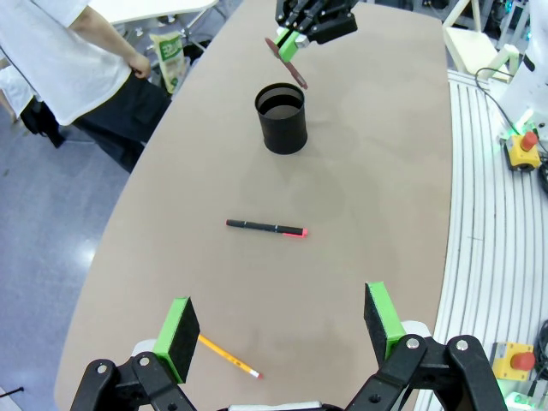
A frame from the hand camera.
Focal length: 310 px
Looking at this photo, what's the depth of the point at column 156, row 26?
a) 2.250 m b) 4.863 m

a

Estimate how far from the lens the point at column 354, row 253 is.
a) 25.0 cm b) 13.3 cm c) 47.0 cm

c

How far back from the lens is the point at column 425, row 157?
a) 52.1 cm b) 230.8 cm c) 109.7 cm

a

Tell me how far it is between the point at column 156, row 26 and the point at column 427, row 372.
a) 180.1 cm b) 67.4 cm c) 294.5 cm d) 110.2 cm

c

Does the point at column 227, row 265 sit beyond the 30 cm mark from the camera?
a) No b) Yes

b

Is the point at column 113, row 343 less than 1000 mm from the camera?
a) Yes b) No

a

